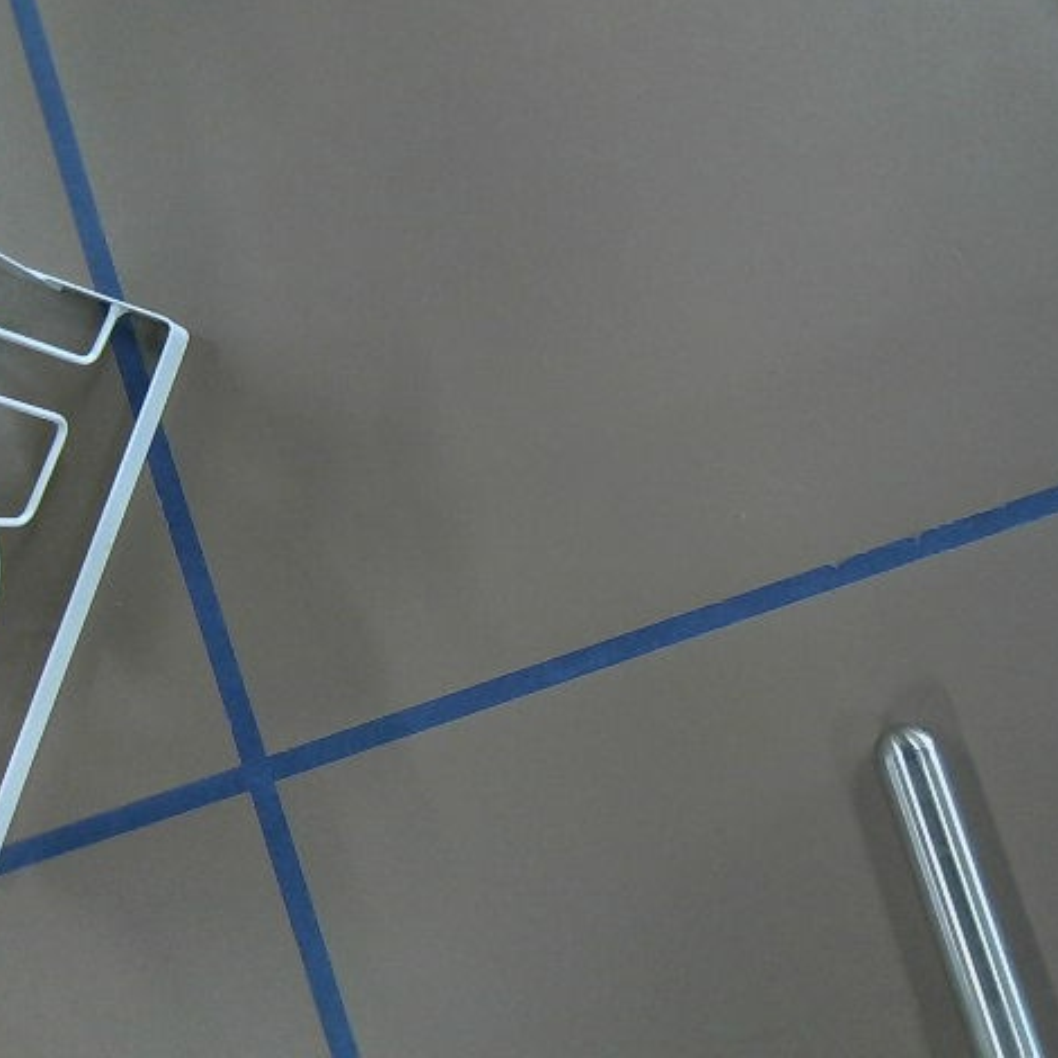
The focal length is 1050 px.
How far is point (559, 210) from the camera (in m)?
0.413
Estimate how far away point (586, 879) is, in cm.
39.4
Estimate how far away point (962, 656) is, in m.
0.398
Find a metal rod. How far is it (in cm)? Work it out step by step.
Position in the image: (957, 899)
Edge pixels: (928, 907), (985, 887)
Size in pixels = sqrt((985 - 928)^2 + (907 - 887)^2) = 60 px
Physical size: about 2.2 cm
Distance from the camera = focal length * physical size / size in pixels = 1050 * 2.2 / 60 = 38.5 cm
